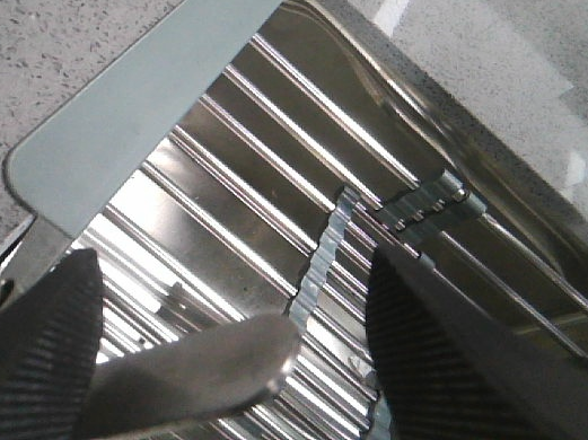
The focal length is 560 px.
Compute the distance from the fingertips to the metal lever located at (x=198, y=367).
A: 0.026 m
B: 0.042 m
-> A
